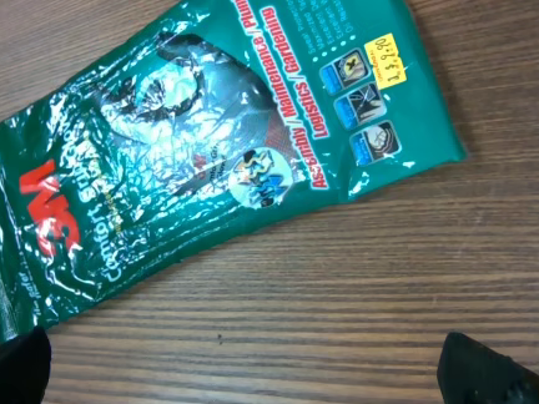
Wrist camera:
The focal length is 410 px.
Input: What is the forward (approach-axis) distance from the jaw tips to the yellow label? Use inches. Digits only.
Output: 4.3
Input: How should I move, left or right, to get my gripper in line with the yellow label?
Output: right
Input: How should I move — left/right, up/down — so the gripper aims at the green pouch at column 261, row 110? Use inches. Digits only. Count left and up as positive.
Output: (-0.3, +1.2)
Input: how far forward along the gripper's pointing direction is the green pouch relative to the finger tips
Use inches. Digits only.
Output: 4.8
